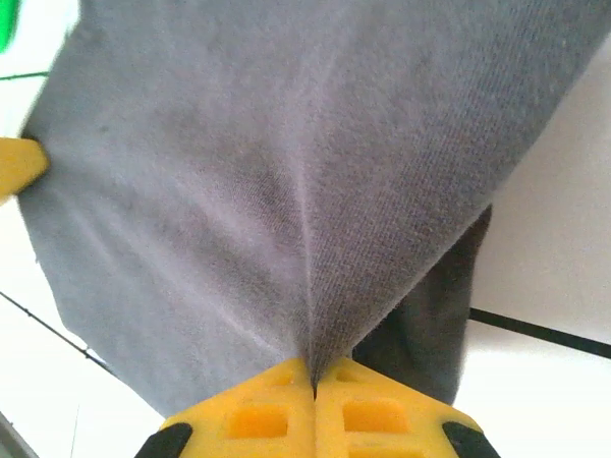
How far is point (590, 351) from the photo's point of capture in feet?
0.378

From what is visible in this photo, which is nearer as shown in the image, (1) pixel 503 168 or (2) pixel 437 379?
(1) pixel 503 168

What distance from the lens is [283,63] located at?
15.6 cm

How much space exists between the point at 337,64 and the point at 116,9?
0.505ft

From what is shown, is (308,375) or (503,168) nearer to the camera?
(308,375)

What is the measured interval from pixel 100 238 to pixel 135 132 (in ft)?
0.186

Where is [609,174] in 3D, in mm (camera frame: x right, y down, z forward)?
(87, -16, 115)

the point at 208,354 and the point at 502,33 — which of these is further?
the point at 208,354

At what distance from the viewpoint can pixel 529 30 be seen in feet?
0.330

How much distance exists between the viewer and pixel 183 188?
0.549 ft

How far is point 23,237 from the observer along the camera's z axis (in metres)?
0.344

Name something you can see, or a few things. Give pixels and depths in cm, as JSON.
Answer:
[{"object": "cloth", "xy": [285, 167], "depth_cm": 14.1}]

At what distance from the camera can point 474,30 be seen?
10.7 centimetres

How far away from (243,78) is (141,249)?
0.293ft

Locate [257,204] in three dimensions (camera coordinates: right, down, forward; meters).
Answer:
(-0.017, -0.009, 0.145)

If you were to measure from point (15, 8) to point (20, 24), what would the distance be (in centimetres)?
1.3

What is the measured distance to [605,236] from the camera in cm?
11.4

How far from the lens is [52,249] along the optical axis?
221 mm
